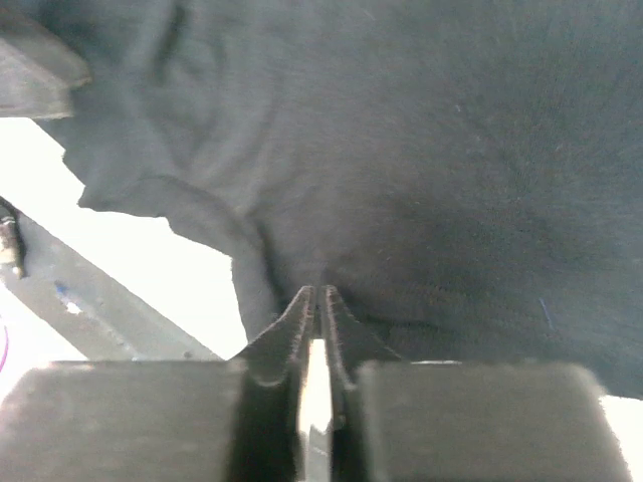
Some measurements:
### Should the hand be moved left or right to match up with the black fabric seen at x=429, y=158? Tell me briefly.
Going by the photo, right.

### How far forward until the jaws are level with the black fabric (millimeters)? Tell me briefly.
18 millimetres ahead.

